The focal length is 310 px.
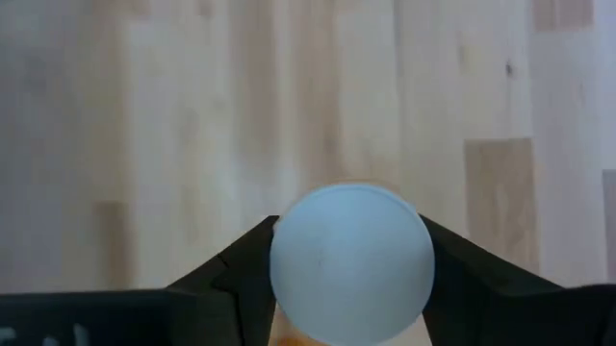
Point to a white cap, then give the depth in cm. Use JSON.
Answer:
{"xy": [351, 264], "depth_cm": 8.1}

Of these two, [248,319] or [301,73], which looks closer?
[248,319]

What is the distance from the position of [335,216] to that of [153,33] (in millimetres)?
254

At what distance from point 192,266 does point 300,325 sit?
0.19 m

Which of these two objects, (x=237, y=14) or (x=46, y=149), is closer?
(x=237, y=14)

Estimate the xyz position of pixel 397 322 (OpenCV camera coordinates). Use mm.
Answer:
(23, 39, 82)

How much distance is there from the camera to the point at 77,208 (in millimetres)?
262

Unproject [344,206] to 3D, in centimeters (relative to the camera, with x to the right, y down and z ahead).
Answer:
(0.9, 0.8, 8.2)

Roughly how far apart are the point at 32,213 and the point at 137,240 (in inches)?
4.01

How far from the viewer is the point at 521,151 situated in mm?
219

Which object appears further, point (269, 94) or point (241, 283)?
point (269, 94)

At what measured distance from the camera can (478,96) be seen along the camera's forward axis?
22.3 centimetres

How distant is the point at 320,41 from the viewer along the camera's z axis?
237 mm

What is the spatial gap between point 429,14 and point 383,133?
0.305 feet

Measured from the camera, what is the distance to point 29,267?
10.55 inches

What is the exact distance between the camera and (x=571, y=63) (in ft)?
0.70

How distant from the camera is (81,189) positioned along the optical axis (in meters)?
0.26

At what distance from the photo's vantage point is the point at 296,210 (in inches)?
3.33
